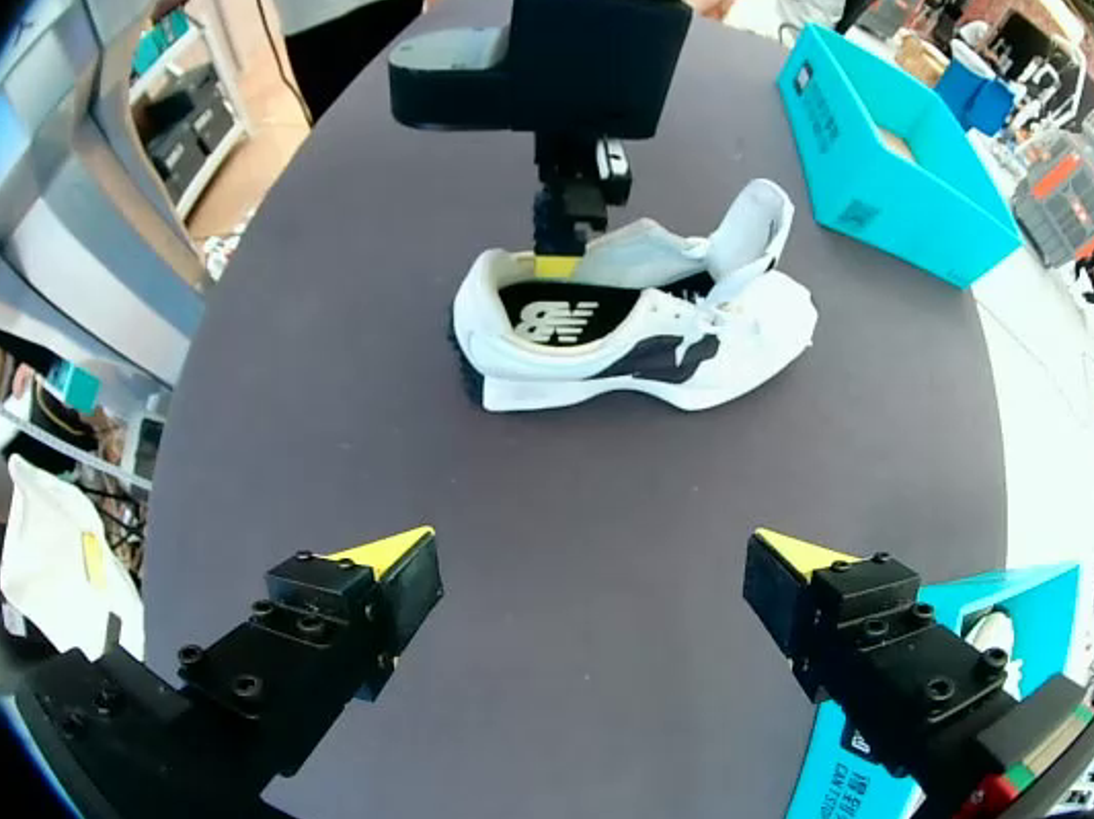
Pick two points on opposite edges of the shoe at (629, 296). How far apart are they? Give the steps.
True size ~ 12.2 cm
Edges: (613, 235), (655, 396)
Size in pixels = sqrt((655 - 613)**2 + (396 - 235)**2) = 166 px
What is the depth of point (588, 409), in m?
0.330
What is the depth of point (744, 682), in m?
0.269
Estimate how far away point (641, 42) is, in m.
0.120
